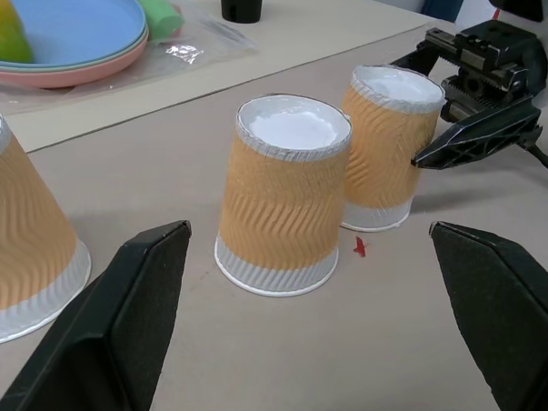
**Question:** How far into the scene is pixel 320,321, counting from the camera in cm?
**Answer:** roughly 18.4cm

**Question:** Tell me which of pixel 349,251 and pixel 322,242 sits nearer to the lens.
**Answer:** pixel 322,242

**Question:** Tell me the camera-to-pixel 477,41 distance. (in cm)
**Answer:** roughly 22.9cm

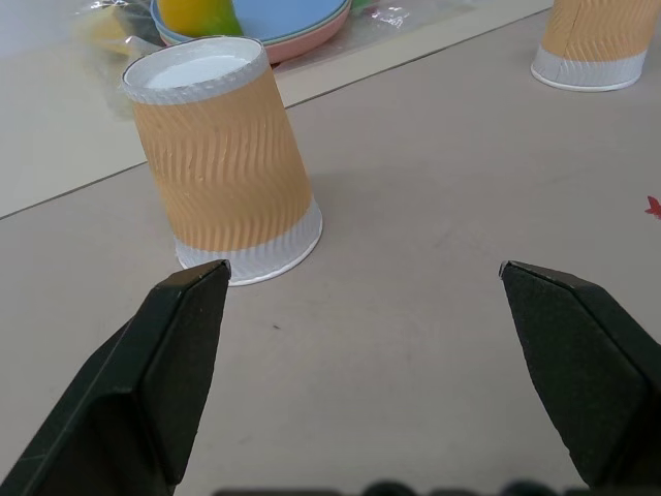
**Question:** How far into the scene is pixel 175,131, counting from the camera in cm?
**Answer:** roughly 15.3cm

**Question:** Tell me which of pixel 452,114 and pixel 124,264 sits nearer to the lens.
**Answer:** pixel 124,264

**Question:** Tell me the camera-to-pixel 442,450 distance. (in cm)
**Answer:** roughly 12.2cm

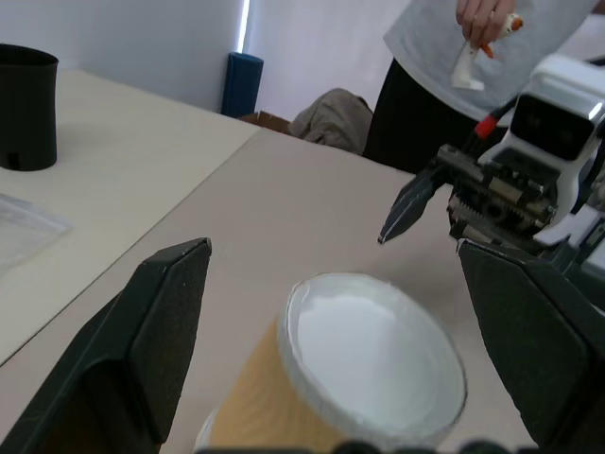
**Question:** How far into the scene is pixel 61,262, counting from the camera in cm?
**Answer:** roughly 31.7cm

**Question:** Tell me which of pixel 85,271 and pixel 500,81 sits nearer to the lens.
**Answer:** pixel 85,271

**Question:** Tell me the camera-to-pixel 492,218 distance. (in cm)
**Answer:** roughly 24.6cm

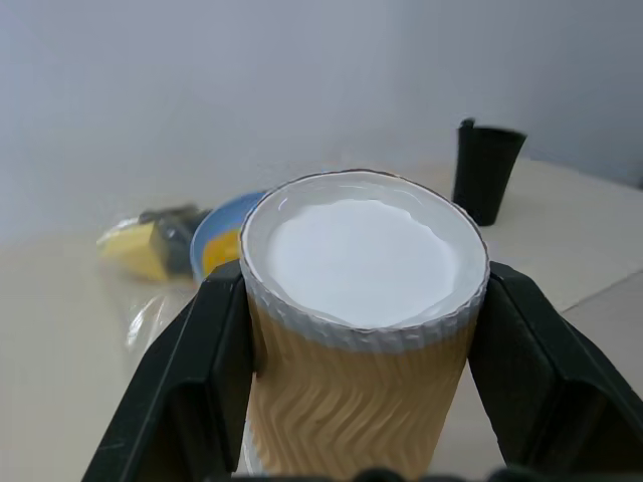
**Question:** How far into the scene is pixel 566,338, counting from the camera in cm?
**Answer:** roughly 6.4cm

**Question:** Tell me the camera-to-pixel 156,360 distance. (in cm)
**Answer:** roughly 6.2cm

